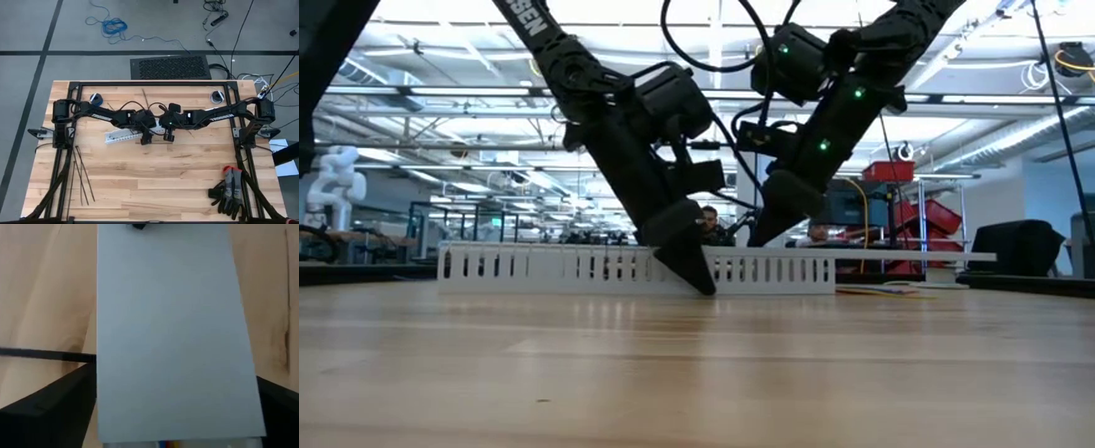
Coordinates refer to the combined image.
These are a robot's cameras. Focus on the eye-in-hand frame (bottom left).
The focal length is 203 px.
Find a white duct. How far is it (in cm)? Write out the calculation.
Location: (171, 335)
Endpoints: (97, 335), (248, 335)
Size in pixels = 248 - 97 = 151 px
Physical size: about 5.5 cm
Depth = focal length * physical size / size in pixels = 203 * 5.5 / 151 = 7.4 cm
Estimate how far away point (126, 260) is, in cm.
8.1
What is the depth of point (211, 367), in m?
0.07
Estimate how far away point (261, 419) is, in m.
0.07
